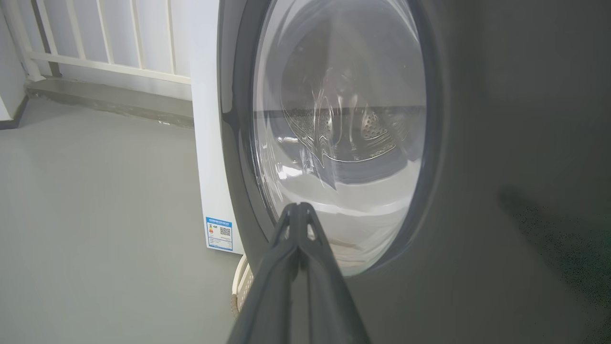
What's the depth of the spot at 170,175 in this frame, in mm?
869 millimeters
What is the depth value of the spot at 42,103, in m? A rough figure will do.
1.17 meters
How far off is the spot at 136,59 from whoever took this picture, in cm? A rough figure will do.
112 centimeters
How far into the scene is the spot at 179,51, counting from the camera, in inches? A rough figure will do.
42 inches
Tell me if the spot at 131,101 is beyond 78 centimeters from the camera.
yes
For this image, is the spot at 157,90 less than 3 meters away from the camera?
yes
